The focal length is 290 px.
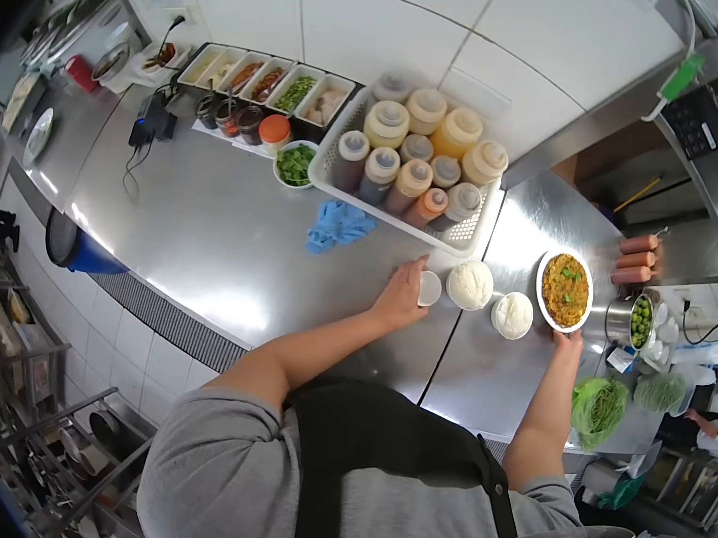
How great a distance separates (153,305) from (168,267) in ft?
3.259

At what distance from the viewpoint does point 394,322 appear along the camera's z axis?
1.678ft

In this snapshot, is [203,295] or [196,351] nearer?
[203,295]

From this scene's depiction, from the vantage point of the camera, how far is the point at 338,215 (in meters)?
0.570

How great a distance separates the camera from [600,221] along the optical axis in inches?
26.95

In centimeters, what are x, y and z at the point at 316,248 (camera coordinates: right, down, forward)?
(-8.7, -4.1, 58.3)

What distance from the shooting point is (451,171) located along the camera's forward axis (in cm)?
45.8

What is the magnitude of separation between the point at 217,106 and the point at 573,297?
1.012 meters

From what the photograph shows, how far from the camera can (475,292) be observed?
1.790ft

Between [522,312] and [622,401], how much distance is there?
2.134ft

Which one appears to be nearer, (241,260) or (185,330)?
(241,260)

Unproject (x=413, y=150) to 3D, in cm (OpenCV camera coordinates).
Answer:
(9.1, -20.3, 46.0)

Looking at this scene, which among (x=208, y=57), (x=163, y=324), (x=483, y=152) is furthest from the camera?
(x=163, y=324)

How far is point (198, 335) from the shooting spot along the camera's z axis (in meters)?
1.342

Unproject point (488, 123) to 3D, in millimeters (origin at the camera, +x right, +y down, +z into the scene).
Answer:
(247, -291, 477)

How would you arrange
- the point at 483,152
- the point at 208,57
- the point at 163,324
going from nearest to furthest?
1. the point at 483,152
2. the point at 208,57
3. the point at 163,324

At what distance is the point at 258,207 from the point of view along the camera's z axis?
1.948 ft

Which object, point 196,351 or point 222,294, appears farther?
point 196,351

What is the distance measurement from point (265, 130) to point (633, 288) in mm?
1198

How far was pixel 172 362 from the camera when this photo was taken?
1328 millimetres

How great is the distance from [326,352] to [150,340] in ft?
4.861

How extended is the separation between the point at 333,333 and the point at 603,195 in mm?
2145

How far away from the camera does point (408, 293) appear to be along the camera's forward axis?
0.523 meters
